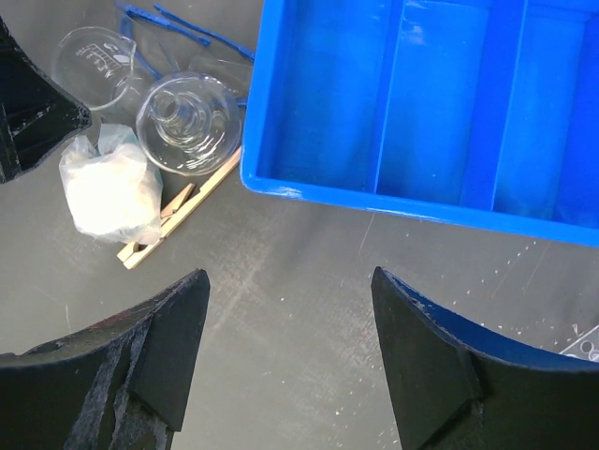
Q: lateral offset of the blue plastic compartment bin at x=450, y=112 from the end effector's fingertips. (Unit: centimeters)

right by 13.4 centimetres

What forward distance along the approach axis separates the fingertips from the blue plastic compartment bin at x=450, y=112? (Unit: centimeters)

~19.6 centimetres

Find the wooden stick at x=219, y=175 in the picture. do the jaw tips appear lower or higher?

lower

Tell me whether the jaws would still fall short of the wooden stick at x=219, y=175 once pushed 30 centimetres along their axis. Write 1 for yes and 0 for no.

0

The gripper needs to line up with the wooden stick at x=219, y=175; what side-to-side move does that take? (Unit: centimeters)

left by 6.3 centimetres

